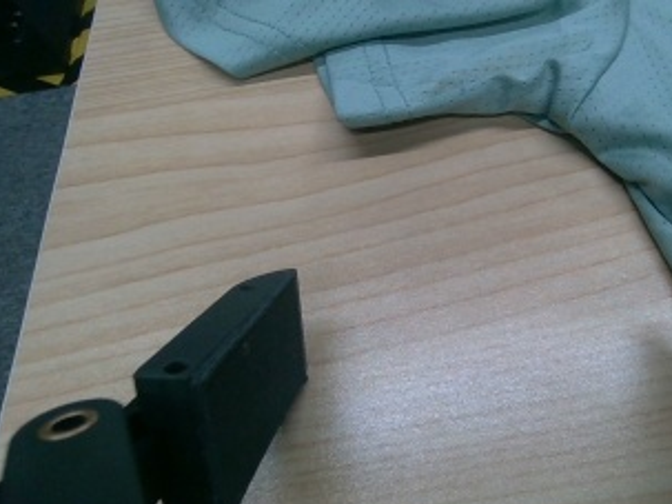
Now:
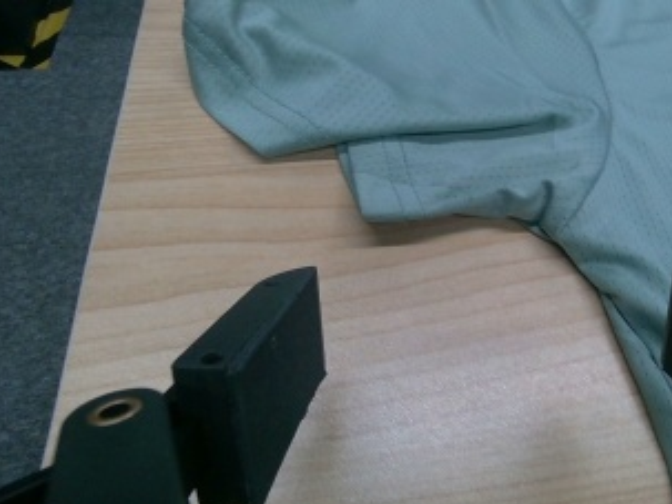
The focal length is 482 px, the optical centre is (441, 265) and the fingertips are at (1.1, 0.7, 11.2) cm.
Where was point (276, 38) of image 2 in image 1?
out of view
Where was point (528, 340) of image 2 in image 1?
[544, 243]
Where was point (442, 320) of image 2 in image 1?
[439, 229]
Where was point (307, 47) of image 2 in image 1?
out of view
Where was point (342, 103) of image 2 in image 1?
[314, 7]
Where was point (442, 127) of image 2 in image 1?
[429, 24]
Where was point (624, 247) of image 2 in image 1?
[651, 126]
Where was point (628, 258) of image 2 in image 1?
[657, 138]
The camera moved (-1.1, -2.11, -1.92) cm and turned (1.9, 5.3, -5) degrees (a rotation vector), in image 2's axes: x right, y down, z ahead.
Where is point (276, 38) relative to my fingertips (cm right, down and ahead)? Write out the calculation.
Match in image 1: out of view, so can't triangulate
Depth ≈ 16.5 cm
Right of the camera = (x - centre x) × depth / focal length = (276 - 441) × 16.5 / 482 = -5.6 cm
Down from the camera = (y - centre y) × depth / focal length = (38 - 265) × 16.5 / 482 = -7.8 cm
Offset = (right, down, depth) - fingertips = (-5.6, -7.8, 16.5) - (1.1, 0.7, 11.2) = (-6.7, -8.5, 5.3) cm
Between the fingers? no
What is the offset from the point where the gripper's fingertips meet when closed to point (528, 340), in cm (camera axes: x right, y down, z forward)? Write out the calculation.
Match in image 1: (544, 243)
Lens distortion: small
With the camera's turn undone = (544, 243) rotated by (-1.9, -5.3, 5) degrees = (499, 266)
Shift in y = 266 - 340 = -74 px
Pixels from centre = 266 - 265 = 1 px
Depth = (focal length × move down - pixels from centre × move ahead) / shift = (482 × (-2.11) - 1 × (-1.92)) / (-74) = (-1017.02 - (-1.92)) / (-74) = -1015.1 / (-74) = 13.7 cm
Right of the camera = (x - centre x) × depth / focal length = (528 - 441) × 13.7 / 482 = 2.5 cm
Down from the camera = (y - centre y) × depth / focal length = (340 - 265) × 13.7 / 482 = 2.1 cm
Offset = (right, down, depth) - fingertips = (2.5, 2.1, 13.7) - (1.1, 0.7, 11.2) = (1.4, 1.4, 2.5) cm
Between the fingers? no
